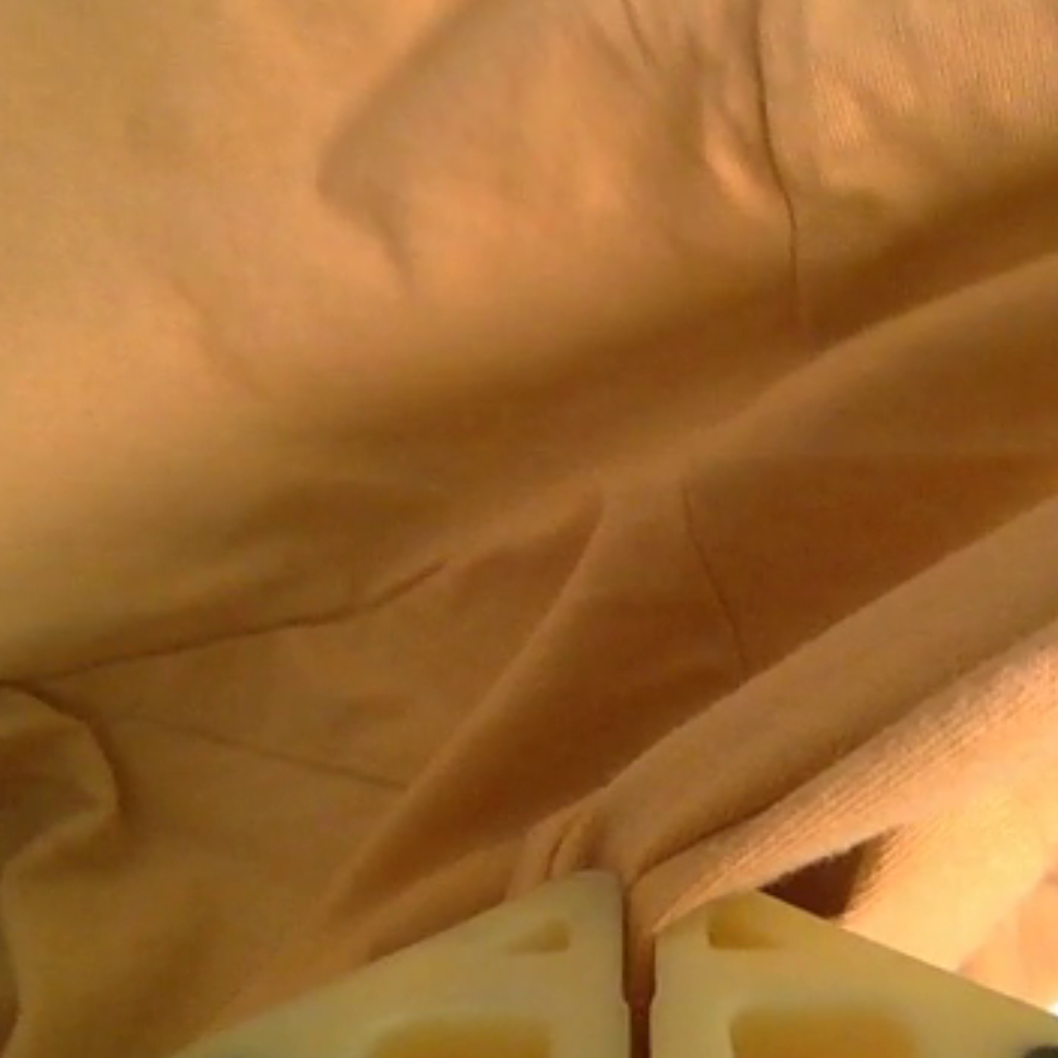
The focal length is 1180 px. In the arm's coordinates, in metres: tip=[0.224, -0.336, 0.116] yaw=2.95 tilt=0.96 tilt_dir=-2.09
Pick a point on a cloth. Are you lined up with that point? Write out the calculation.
Cloth: at (407, 350)
Where the gripper would land if it went straight down: (636, 929)
Error right in the image ≈ -0.011 m
Error up in the image ≈ 0.081 m
Image right, in the arm's axes = (cos(yaw), sin(yaw)) = (cos(2.95), sin(2.95)) = (-0.982, 0.190)
Image up, in the arm's axes = (-sin(yaw), cos(yaw)) = (-0.190, -0.982)
Move = error right × image right + error up × image up = -0.011 × (-0.982, 0.190) + 0.081 × (-0.190, -0.982) = (-0.005, -0.082) m
Target = tip + move = (0.224, -0.336) + (-0.005, -0.082) = (0.219, -0.418) m
Length of the move = √((-0.005)² + (-0.082)²) = 0.082 m
Lined up (within 0.02 m)? 0.082 ≥ 0.02, so no
